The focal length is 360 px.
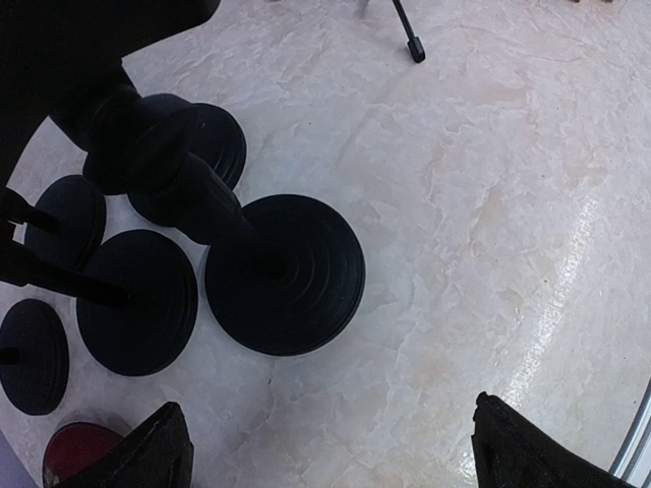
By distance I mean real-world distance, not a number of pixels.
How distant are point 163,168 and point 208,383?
184 mm

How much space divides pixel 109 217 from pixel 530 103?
38.2 centimetres

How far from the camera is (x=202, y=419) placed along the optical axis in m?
0.222

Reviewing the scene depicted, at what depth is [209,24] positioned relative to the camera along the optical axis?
340mm

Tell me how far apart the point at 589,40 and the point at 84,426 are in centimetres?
59.7

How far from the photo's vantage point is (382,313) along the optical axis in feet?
0.747

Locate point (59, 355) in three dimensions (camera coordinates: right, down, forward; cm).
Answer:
(-23.0, 9.5, 24.0)

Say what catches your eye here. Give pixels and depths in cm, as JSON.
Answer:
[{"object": "round-base stands", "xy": [288, 271], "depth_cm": 22.8}]

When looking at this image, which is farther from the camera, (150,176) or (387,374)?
(387,374)

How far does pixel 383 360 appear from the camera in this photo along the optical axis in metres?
0.219

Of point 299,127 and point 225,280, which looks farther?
point 299,127

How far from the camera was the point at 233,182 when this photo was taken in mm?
268

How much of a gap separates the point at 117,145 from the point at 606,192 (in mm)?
315

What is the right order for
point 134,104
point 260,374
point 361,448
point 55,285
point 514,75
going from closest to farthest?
point 134,104
point 55,285
point 361,448
point 260,374
point 514,75

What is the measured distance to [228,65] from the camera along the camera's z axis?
31.3cm

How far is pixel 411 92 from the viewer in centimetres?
27.4

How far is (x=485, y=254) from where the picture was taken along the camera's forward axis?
228 millimetres

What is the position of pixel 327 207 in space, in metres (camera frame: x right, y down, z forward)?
(0.000, -0.025, 0.242)
